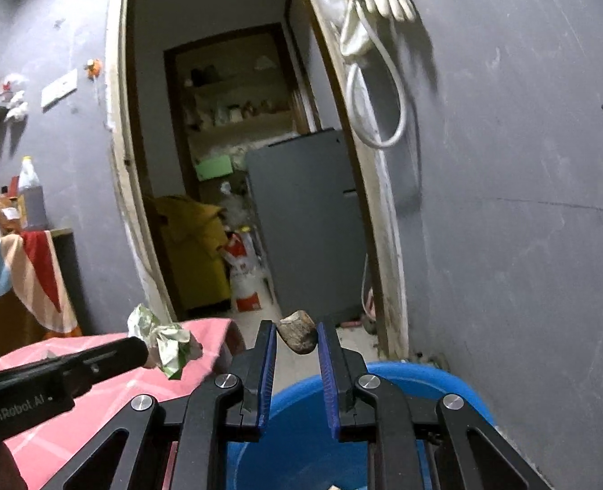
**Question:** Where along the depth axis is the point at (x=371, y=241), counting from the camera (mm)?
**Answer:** It's 849 mm away.

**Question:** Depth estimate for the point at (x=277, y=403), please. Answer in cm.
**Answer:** Estimated at 30 cm.

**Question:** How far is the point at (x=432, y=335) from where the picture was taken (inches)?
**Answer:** Somewhere near 33 in.

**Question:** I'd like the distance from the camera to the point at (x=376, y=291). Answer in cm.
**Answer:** Roughly 92 cm from the viewpoint.

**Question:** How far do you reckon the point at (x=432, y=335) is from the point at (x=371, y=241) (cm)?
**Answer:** Straight line: 39 cm.

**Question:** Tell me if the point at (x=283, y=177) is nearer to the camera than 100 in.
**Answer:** yes

